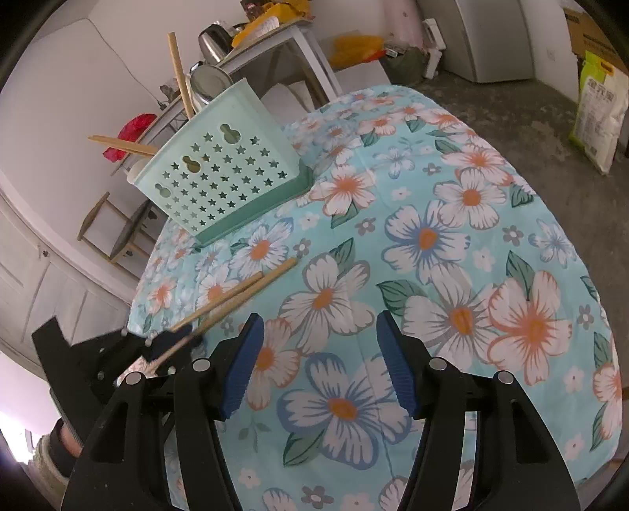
**Question:** Checking: how far is the wooden stool at pixel (129,230) from my camera right now?
A. 77.0 cm B. 39.0 cm C. 54.8 cm D. 108.2 cm
**Answer:** D.

**Question:** Compute the depth of the floral tablecloth at pixel (452,243) in camera coordinates.
A. 15.2 cm B. 5.2 cm C. 8.9 cm
**Answer:** A.

**Question:** Check: point (361,295) nearer than 38 cm to camera?
A. No B. Yes
**Answer:** B.

**Question:** farther from camera: point (136,292) or point (215,334)?
A. point (136,292) B. point (215,334)
**Answer:** A.

**Question:** Say the depth of point (180,440).
A. 4.3 cm B. 2.5 cm
**Answer:** A.

**Question:** Let me know the depth of point (455,139).
A. 21.5 cm B. 41.8 cm C. 11.1 cm
**Answer:** A.

**Question:** distance from camera to point (315,142)?
A. 65.4 cm B. 31.5 cm C. 15.2 cm D. 135.9 cm
**Answer:** B.

